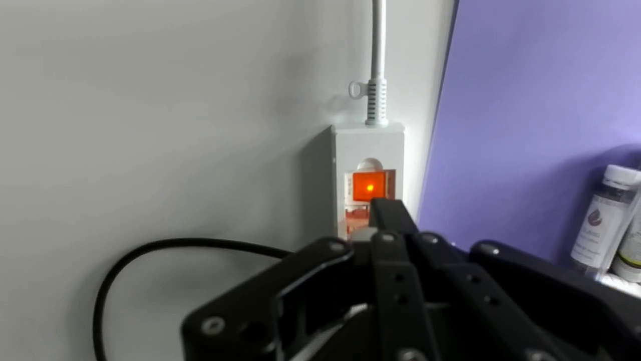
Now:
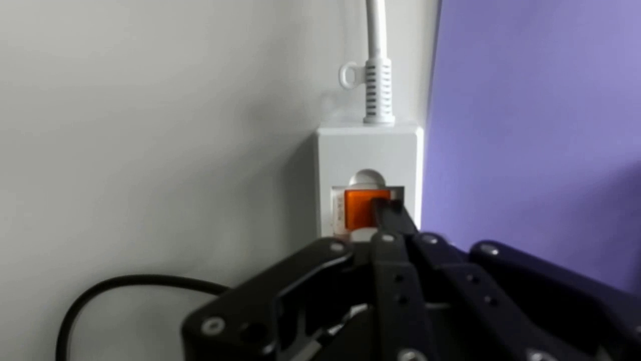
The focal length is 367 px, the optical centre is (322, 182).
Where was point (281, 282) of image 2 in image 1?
on the gripper
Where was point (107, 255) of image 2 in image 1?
[147, 226]
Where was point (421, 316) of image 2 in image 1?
on the gripper
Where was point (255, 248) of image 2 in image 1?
[276, 214]
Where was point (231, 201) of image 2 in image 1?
[258, 178]
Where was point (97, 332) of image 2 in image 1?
[132, 291]
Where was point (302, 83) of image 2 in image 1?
[318, 90]
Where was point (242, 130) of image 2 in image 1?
[270, 123]
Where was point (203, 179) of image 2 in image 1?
[235, 162]
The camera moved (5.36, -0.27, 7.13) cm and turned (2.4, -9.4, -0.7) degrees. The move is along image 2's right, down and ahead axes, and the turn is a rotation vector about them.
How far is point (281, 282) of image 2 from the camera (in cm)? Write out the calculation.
In image 1: it moves with the camera, so can't triangulate
Estimated depth ≈ 10.2 cm
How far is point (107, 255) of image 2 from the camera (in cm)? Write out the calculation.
In image 1: (147, 226)
Lens distortion: small
Without the rotation = (147, 226) rotated by (-2.4, 9.4, 0.7) degrees = (215, 237)
Disparity in x = 215 - 107 = 108 px
Pixels from centre = 215 - 322 = -107 px
Depth = (focal length · move right - pixels from centre · move ahead) / disparity = (367 · 5.36 - (-107) · 7.13) / 108 = (1967.12 - (-762.91)) / 108 = 2730.03 / 108 = 25.3 cm
